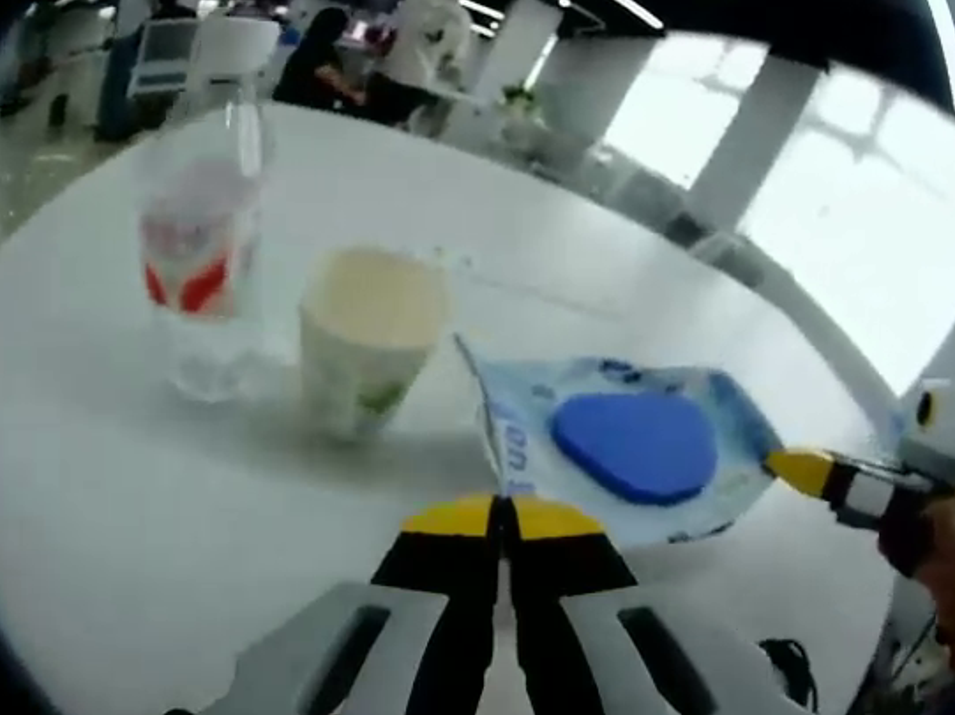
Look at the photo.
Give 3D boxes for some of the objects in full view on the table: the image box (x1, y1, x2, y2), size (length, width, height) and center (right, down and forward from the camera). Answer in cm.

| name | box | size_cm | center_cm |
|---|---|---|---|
| paper cup | [300, 249, 447, 441] | [6.1, 5.7, 7.6] | [-5.5, 0.2, 17.5] |

